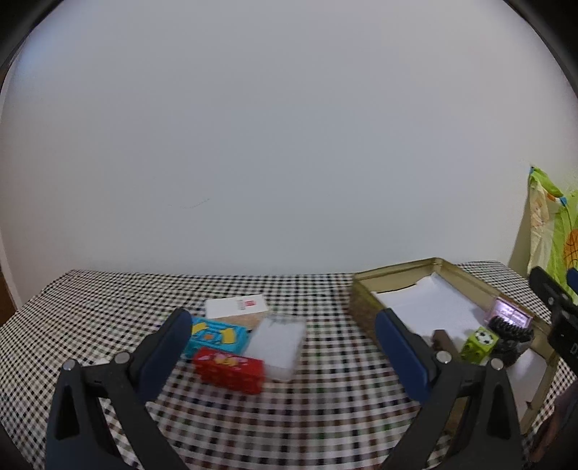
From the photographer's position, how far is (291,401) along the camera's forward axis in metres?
0.152

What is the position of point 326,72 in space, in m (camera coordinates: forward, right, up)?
(0.259, 0.065, 0.267)

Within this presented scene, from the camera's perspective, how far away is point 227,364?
0.161m

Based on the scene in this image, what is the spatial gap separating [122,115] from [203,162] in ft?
0.681

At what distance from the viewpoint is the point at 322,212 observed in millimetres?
341

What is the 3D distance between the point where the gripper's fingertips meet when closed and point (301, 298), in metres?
0.182

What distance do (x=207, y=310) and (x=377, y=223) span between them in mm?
294

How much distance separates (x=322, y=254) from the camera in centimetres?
36.5

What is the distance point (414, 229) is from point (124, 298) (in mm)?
519

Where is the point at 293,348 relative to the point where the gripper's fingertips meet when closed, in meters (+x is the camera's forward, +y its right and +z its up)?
(0.066, 0.009, -0.065)

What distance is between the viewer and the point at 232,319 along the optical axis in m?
0.235

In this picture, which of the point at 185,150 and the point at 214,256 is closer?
the point at 185,150

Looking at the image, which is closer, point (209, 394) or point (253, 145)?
point (209, 394)

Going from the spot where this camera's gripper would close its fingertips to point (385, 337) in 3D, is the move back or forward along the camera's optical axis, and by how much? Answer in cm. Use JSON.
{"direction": "back", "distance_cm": 4.3}

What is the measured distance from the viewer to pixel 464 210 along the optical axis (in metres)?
0.338

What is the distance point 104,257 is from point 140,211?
16.1 centimetres

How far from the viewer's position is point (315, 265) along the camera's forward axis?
1.217ft

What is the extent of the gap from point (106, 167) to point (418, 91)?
590 mm

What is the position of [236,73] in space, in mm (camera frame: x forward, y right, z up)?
(259, -74, 267)

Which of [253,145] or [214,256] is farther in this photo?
[214,256]

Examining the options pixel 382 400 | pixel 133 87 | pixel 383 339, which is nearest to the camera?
pixel 383 339

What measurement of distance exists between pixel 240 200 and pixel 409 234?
302 millimetres

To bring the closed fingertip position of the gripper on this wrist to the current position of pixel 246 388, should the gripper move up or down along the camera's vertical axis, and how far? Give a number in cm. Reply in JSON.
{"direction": "down", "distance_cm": 8.6}

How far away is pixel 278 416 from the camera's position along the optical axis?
5.42 inches

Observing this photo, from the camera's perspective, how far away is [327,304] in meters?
0.291

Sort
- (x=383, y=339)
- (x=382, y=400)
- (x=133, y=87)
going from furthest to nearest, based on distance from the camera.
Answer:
(x=133, y=87), (x=382, y=400), (x=383, y=339)

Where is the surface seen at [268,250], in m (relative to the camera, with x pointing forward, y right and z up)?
(0.361, -0.026, -0.009)
